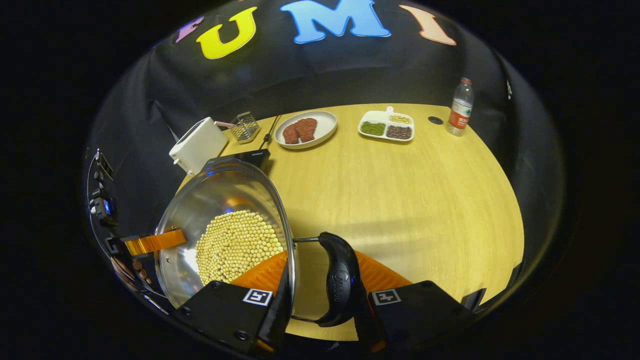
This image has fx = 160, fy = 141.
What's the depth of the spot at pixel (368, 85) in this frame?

About 48.4cm.

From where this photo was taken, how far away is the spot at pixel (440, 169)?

About 29.0cm.

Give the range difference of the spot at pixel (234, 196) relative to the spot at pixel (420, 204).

About -5.9cm.

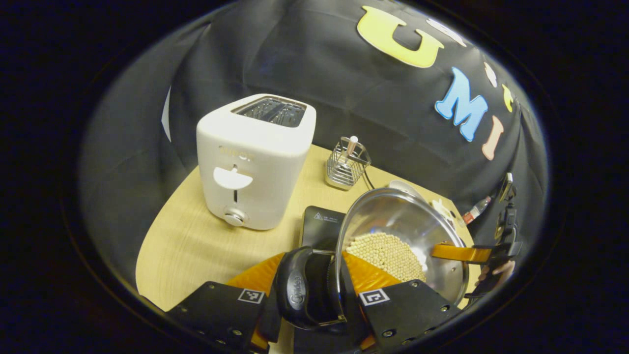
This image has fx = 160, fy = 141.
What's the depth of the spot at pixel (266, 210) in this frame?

About 20.0cm.

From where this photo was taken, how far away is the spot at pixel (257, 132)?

About 13.7cm.

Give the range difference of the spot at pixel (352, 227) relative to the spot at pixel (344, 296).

About 13.3cm.

